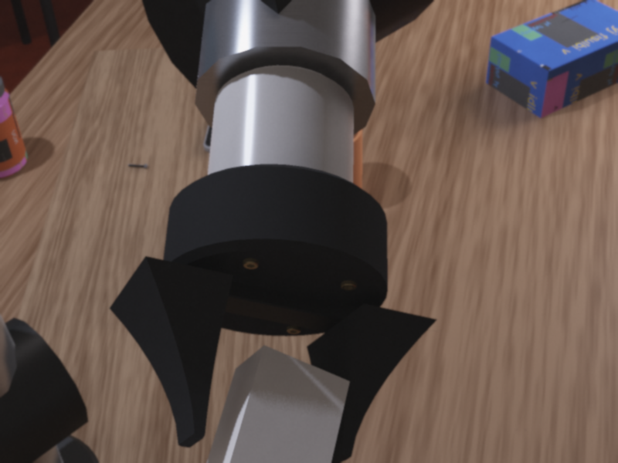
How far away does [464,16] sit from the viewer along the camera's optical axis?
1.234 meters

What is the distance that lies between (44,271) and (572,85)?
24.51 inches

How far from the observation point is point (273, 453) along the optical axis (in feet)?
0.875

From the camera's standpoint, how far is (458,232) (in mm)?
904

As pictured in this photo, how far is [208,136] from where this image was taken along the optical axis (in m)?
1.027

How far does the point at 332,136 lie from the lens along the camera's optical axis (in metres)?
0.312

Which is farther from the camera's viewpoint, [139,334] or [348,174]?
[348,174]

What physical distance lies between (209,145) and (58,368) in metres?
0.475

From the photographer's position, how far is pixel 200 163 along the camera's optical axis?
1003mm

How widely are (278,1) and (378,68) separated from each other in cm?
84.0

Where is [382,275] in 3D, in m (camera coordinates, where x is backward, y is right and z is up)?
(-0.292, 0.024, -0.014)

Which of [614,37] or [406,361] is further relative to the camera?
[614,37]

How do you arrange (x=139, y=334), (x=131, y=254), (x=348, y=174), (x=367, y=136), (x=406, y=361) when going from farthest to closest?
(x=367, y=136)
(x=131, y=254)
(x=406, y=361)
(x=348, y=174)
(x=139, y=334)

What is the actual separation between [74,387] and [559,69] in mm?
674

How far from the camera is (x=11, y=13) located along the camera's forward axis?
2.822 metres

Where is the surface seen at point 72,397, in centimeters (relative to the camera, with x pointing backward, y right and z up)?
(-58.4, -15.3, -10.7)

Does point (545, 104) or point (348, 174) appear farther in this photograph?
point (545, 104)

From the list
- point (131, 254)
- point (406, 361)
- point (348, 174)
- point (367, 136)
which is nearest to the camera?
point (348, 174)

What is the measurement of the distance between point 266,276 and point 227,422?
4.7cm

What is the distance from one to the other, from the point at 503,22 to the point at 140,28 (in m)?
0.494

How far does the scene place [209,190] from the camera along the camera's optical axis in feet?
0.939

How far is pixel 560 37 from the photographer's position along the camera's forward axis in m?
1.057

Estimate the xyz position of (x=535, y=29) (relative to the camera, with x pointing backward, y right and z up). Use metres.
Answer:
(-1.072, 0.270, 0.240)
